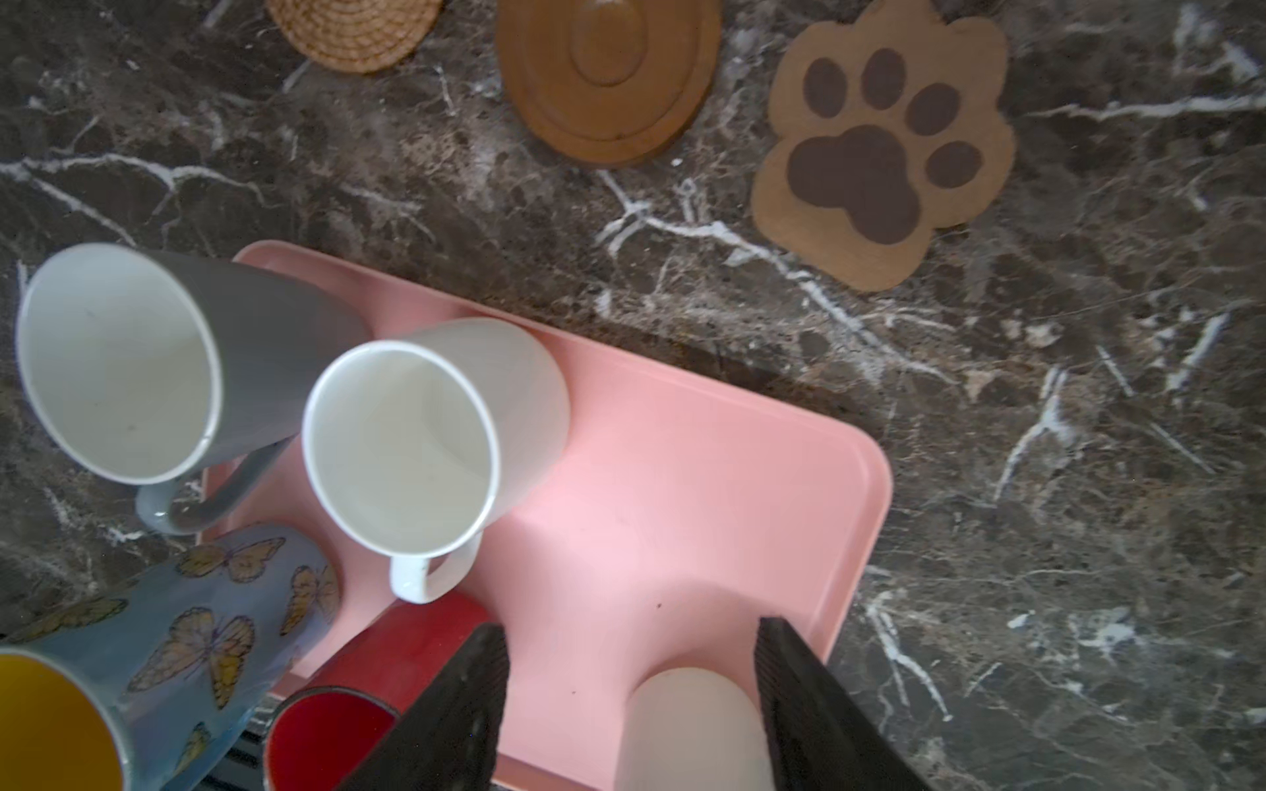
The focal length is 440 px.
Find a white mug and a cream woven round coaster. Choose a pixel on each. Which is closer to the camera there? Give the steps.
White mug: at (463, 369), depth ≈ 16.3 cm
Cream woven round coaster: at (353, 34), depth ≈ 22.9 cm
Depths: 16.3 < 22.9
Closer to the camera: white mug
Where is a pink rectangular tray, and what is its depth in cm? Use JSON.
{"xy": [705, 512], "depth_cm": 25.0}
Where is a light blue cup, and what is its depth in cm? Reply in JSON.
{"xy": [178, 649], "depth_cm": 19.3}
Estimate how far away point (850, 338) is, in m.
0.231
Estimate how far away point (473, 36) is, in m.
0.229
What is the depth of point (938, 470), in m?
0.237
